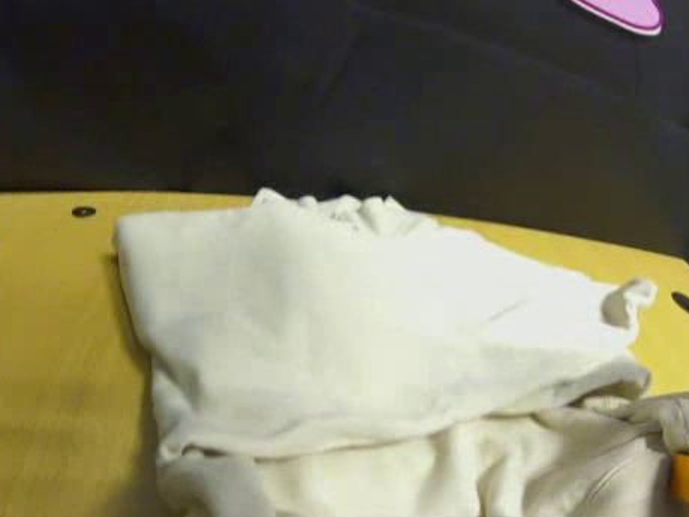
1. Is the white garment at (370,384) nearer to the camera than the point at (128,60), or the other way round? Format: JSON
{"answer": "white garment at (370,384)"}
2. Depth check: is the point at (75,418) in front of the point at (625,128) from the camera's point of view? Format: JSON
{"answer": true}
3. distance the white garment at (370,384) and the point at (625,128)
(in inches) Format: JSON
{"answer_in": 17.3}
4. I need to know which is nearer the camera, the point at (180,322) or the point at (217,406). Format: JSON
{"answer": "point at (217,406)"}
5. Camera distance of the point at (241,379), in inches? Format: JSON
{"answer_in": 8.9}
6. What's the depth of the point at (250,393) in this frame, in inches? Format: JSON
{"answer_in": 8.7}
